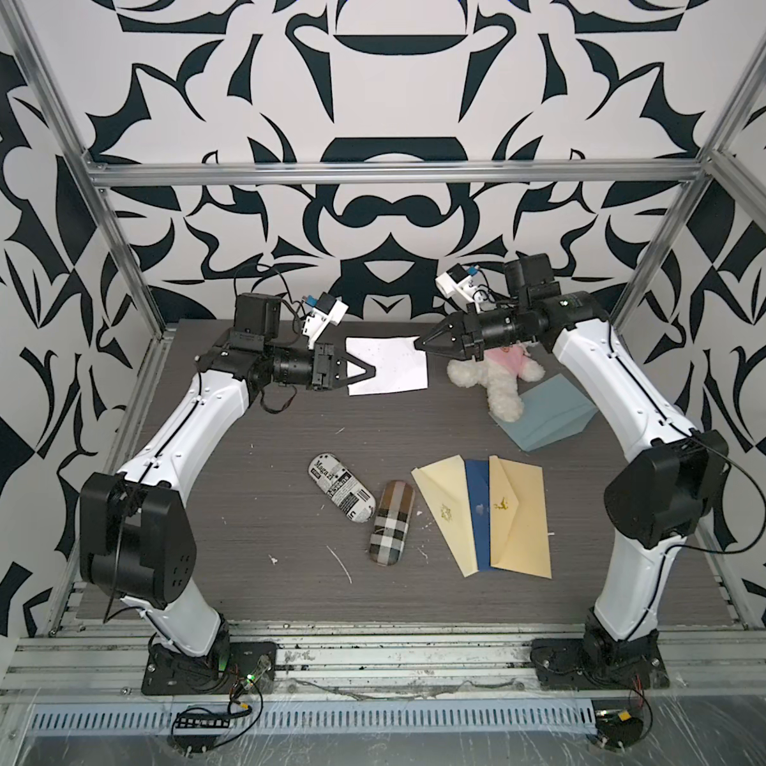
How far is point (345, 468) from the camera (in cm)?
93.7
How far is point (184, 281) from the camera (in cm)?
115.0
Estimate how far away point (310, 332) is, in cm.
73.2
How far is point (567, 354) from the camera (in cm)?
60.7
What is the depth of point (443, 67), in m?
0.81
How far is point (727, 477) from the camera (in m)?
0.90
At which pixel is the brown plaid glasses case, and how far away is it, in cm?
(389, 530), 85.9 cm
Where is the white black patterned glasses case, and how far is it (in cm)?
(334, 479), 92.2 cm
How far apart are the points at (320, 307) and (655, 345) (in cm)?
83.2
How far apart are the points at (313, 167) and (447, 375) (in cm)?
49.5
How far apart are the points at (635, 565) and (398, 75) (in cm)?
81.8
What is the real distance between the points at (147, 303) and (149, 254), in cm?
12.8
